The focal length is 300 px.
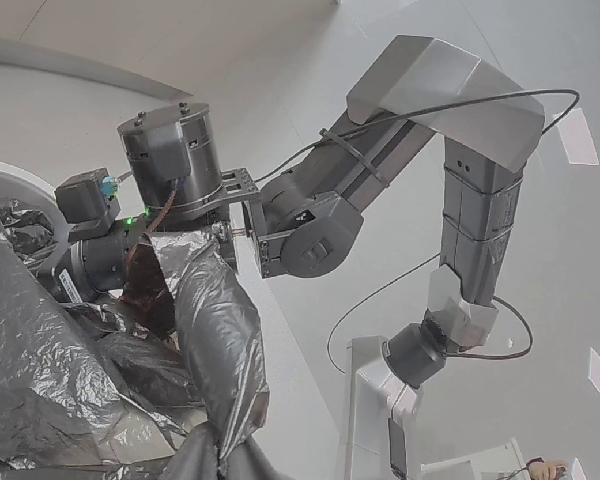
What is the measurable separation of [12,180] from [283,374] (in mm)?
1155

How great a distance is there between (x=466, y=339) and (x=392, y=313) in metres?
0.867

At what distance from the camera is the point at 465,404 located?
125.6 centimetres

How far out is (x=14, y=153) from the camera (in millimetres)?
408

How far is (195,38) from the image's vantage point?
0.786 meters

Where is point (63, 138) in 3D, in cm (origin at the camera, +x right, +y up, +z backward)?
(-53.6, 26.2, -54.8)

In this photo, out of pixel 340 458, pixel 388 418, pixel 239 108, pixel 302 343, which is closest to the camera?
pixel 340 458

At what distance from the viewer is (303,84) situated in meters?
1.069

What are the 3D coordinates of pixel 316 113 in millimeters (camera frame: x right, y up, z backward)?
(73, 462, -1088)

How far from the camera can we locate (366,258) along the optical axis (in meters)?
1.180

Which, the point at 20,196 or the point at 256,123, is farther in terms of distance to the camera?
the point at 256,123

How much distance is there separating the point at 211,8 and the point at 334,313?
1163 mm

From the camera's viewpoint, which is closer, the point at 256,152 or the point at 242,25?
the point at 242,25

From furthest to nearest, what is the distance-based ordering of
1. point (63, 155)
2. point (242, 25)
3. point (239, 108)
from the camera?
point (239, 108) → point (242, 25) → point (63, 155)

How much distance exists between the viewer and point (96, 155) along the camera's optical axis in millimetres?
636

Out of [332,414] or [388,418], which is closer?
[388,418]

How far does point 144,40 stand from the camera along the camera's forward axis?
66.0 centimetres

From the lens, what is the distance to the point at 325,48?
3.360 ft

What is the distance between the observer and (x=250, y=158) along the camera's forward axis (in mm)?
1170

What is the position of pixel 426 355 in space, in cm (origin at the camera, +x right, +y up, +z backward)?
(18.6, -15.7, -40.8)

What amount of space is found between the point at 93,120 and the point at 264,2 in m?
0.620

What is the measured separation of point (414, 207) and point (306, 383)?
0.878 m

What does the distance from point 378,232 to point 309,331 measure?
51.7cm
